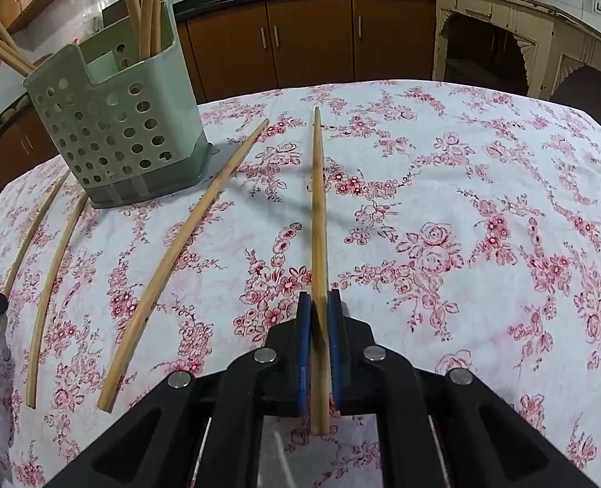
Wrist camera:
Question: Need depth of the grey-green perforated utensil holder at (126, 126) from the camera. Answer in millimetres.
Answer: Approximately 157 millimetres.

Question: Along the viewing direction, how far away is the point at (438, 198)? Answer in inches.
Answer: Approximately 6.6 inches.

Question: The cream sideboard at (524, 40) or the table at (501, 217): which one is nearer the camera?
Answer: The table.

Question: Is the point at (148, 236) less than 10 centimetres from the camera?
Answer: No.

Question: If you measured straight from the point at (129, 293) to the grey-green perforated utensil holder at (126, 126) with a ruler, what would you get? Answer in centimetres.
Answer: Approximately 11.4 centimetres.

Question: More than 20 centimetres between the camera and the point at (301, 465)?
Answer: No.

